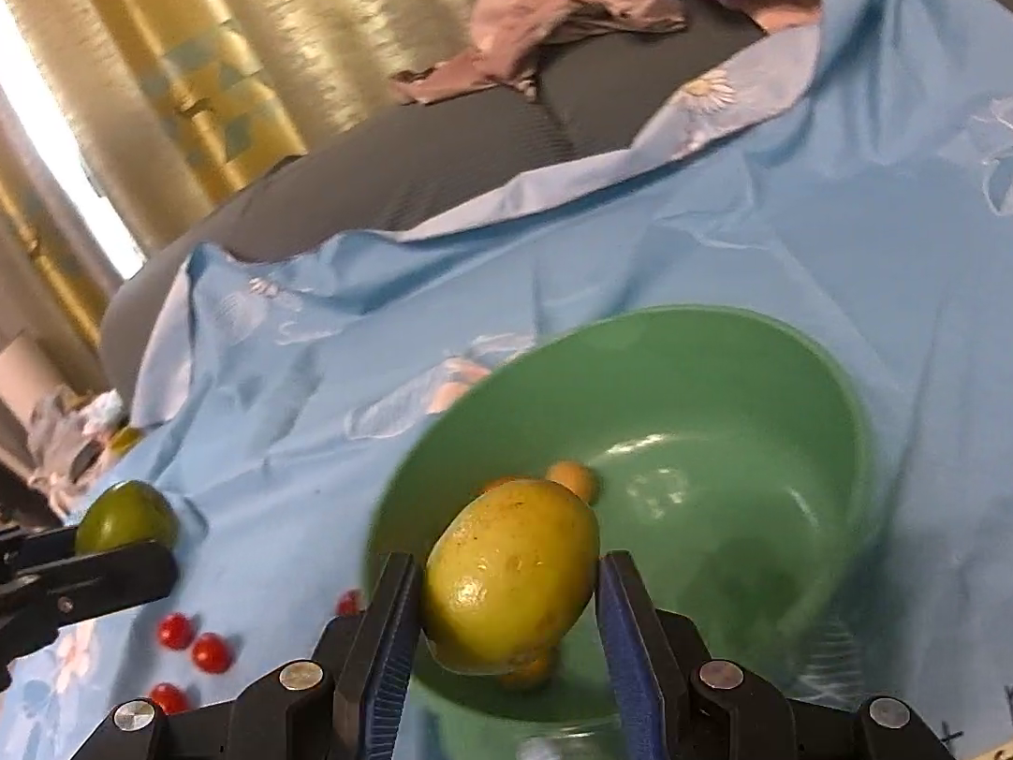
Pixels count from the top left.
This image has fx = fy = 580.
To push the yellow fruit near (512, 572) closer to the yellow-green fruit near (132, 513), which way in the camera image should the gripper shove it, right or left?
Left.

From the camera's view, does putting your hand on the right side of the yellow-green fruit near (132, 513) and pushing move the yellow-green fruit near (132, 513) toward the yellow fruit near (512, 572)?
No.

